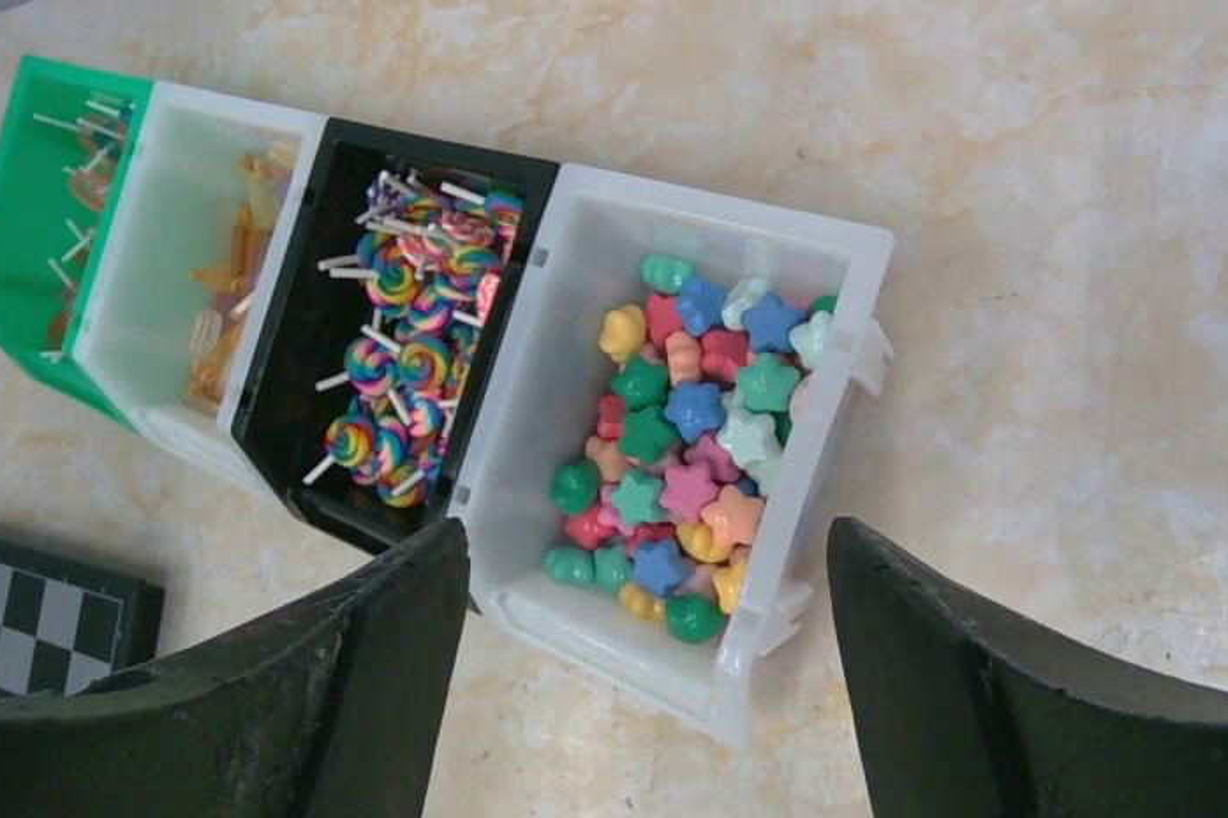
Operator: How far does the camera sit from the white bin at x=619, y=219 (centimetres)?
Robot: 28.1 cm.
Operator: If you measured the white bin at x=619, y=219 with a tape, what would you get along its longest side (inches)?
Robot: 7.1 in.
